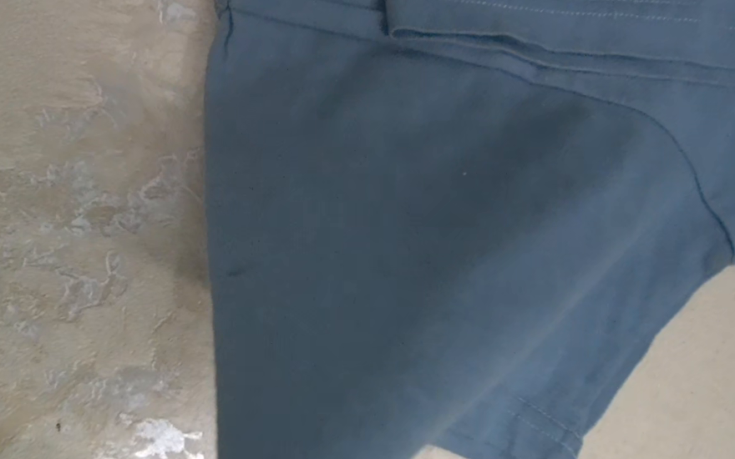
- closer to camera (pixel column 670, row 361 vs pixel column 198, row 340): pixel column 198, row 340
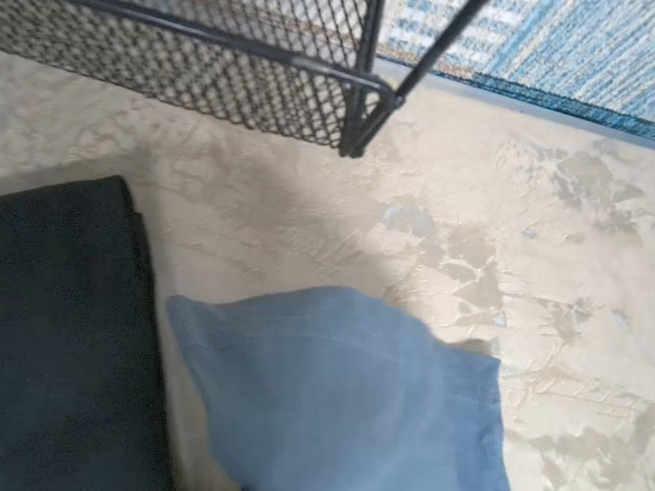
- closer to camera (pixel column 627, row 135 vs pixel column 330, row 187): pixel column 330, row 187
